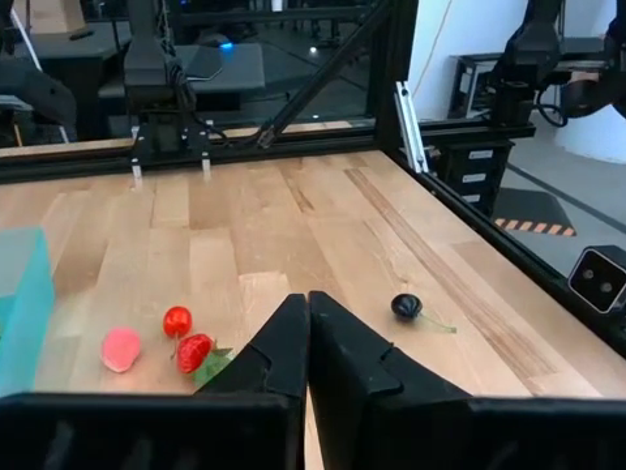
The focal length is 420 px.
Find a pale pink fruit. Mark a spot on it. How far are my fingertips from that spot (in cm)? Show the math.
Where the fingertips would meet: at (307, 313), depth ≈ 11.0 cm
Pale pink fruit: at (121, 344), depth ≈ 31.9 cm
Ahead = object depth − fingertip depth = 31.9 − 11.0 = 20.9 cm
Right of the fingertips ≈ -12.1 cm
Down from the fingertips ≈ 6.0 cm
Distance = √(ahead² + right² + down²) = √(20.9² + (-12.1)² + 6.0²) = 24.9 cm
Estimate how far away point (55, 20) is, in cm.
102.6
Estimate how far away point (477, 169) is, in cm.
75.9
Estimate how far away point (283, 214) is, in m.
0.54
